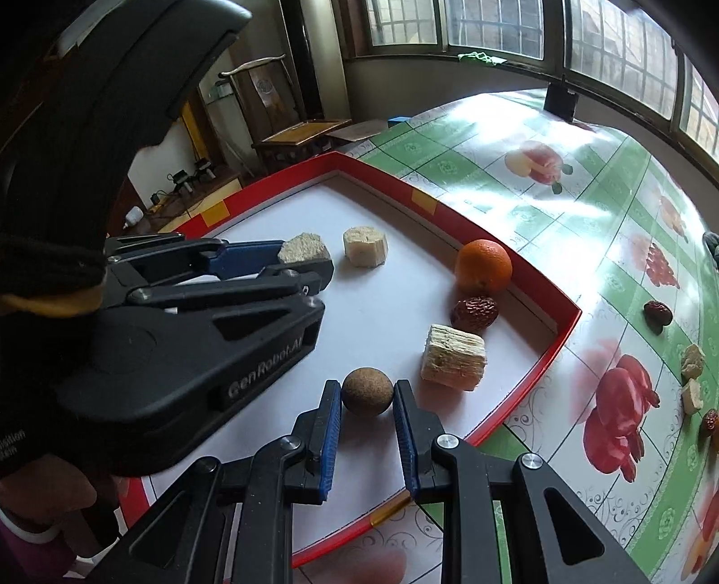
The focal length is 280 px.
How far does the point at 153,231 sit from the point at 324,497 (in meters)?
1.704

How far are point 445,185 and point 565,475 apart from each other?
0.259 metres

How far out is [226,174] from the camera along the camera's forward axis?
1471 millimetres

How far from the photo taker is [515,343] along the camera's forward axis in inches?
5.47

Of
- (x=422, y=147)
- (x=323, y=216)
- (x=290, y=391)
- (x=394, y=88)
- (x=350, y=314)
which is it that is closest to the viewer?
(x=290, y=391)

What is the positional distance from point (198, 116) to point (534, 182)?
1.895m

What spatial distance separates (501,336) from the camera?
143 mm

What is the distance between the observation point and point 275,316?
0.081 meters

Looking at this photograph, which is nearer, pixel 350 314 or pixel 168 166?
pixel 350 314

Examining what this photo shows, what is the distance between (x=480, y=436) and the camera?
0.091m

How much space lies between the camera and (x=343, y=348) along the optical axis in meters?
0.147

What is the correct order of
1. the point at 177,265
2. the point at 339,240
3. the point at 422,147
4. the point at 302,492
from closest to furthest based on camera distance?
the point at 302,492
the point at 177,265
the point at 339,240
the point at 422,147

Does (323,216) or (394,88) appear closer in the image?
(323,216)

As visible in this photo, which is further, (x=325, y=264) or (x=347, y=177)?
(x=347, y=177)

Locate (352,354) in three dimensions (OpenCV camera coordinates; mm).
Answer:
(-4, 33, 144)

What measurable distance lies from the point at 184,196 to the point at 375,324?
69.83 inches

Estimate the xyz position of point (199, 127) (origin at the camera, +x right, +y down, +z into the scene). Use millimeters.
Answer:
(-1018, -1092, 1339)

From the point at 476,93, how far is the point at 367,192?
53.15 inches

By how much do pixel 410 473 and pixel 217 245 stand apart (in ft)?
0.433

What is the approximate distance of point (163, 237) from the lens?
0.116m

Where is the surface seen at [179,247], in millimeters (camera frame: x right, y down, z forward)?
(-85, -23, 111)

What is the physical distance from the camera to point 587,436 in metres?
0.098

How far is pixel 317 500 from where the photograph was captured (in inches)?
2.32
